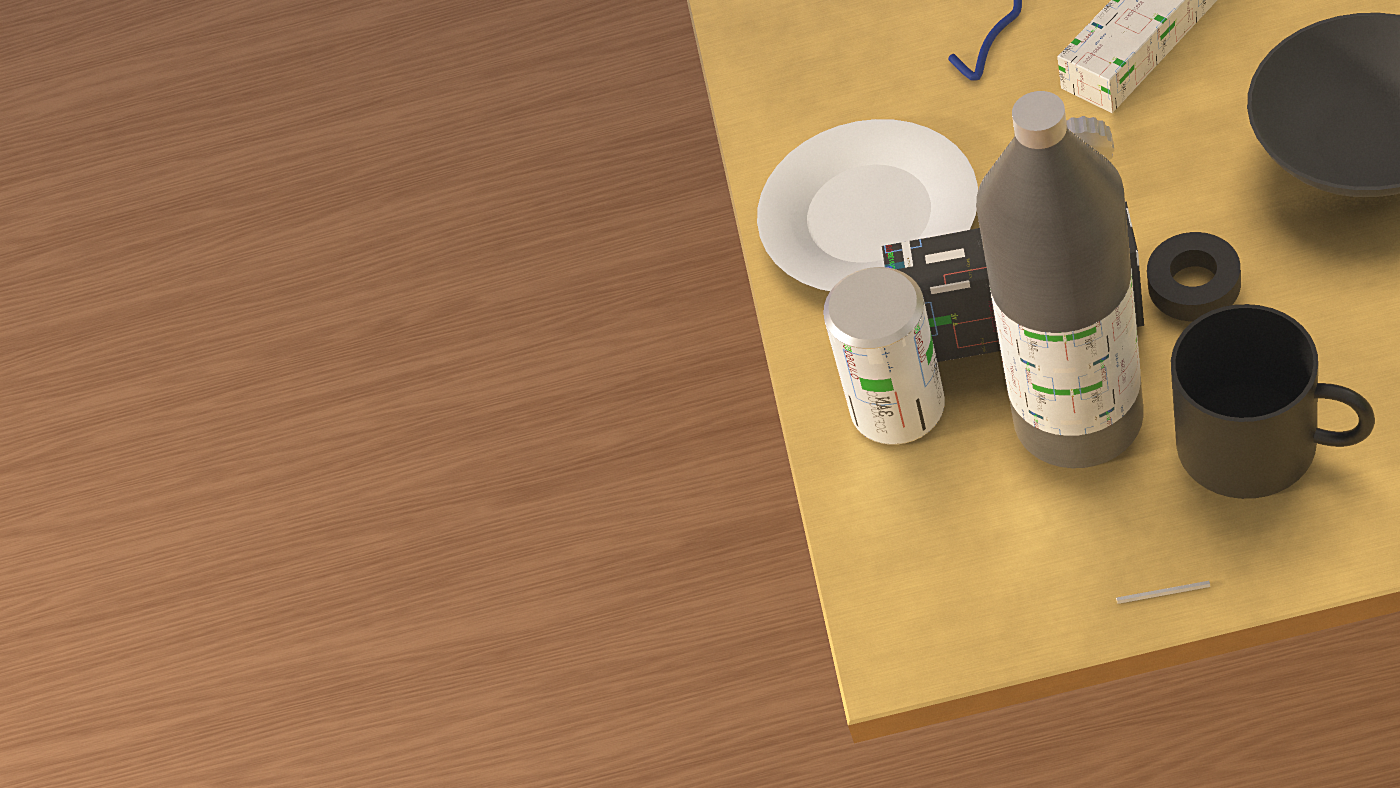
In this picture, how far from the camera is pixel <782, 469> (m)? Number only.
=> 2.61
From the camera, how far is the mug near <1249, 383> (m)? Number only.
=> 1.54
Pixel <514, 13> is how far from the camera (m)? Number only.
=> 3.12
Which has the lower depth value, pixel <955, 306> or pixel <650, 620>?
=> pixel <955, 306>
